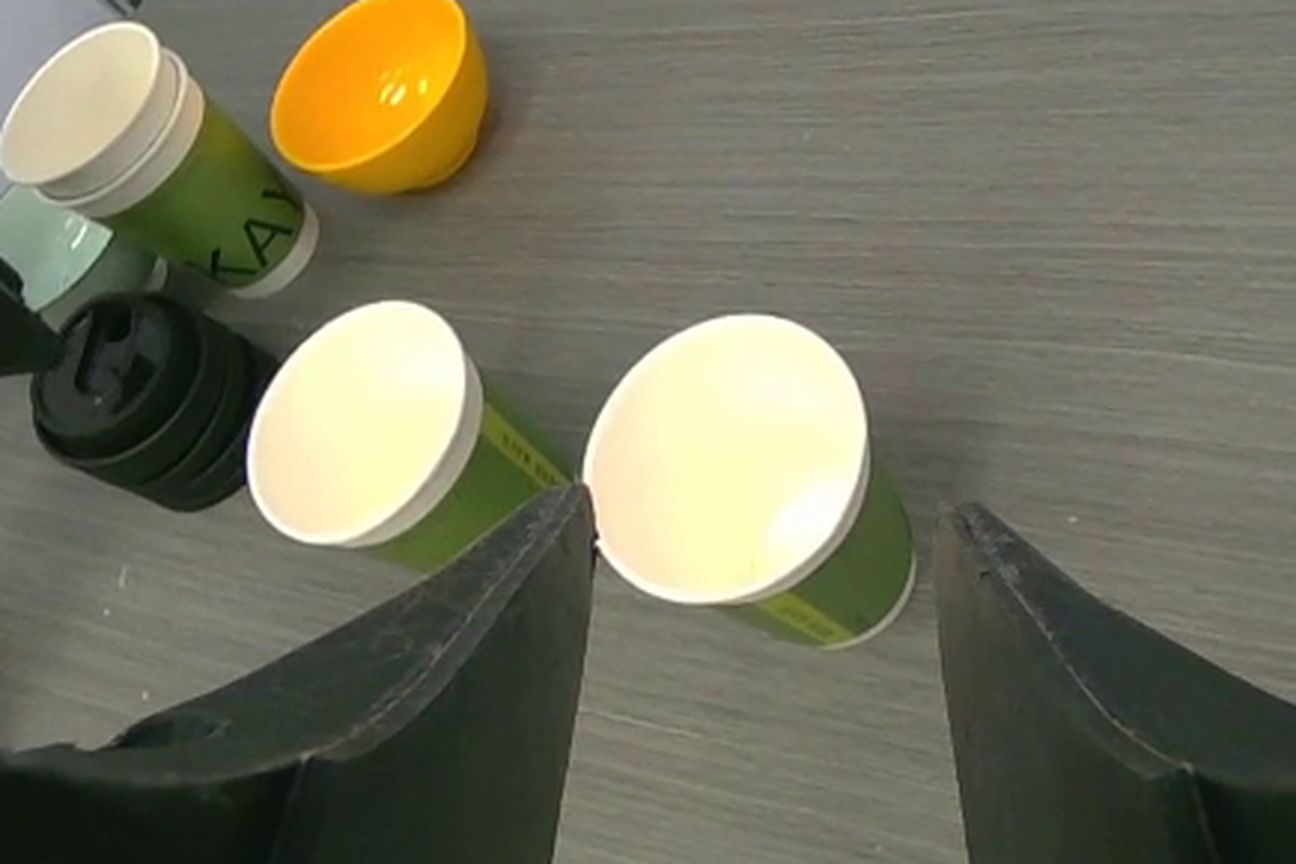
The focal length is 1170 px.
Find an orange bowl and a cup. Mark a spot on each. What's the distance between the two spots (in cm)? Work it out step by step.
Orange bowl: pixel (379, 99), depth ~ 60.1 cm
Cup: pixel (114, 135), depth ~ 49.6 cm
Gap across the image ~ 8.9 cm
Depth gap = 60.1 - 49.6 = 10.5 cm
Distance = sqrt(gap across the image**2 + depth gap**2) = sqrt(8.9**2 + 10.5**2) = 13.8 cm
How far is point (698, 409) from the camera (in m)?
0.35
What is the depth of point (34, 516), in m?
0.59
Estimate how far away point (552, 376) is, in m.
0.51
